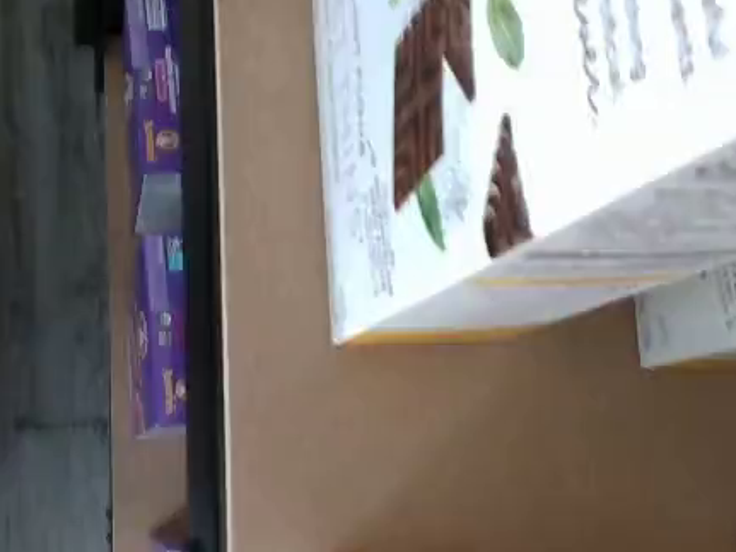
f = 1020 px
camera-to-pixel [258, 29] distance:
30cm.
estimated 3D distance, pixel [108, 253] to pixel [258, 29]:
74cm.
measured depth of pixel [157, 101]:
75cm.
